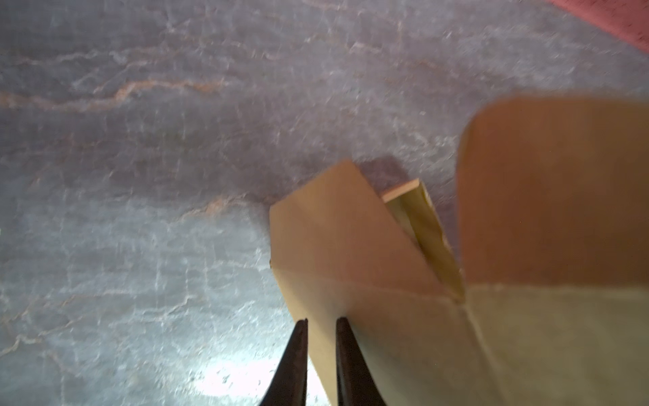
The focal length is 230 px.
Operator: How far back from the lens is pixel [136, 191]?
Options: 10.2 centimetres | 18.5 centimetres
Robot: 18.5 centimetres
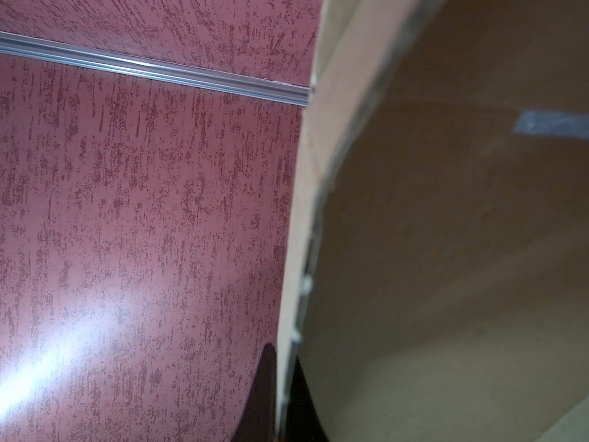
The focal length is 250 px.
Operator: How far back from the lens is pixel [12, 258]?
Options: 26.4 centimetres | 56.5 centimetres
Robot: 56.5 centimetres
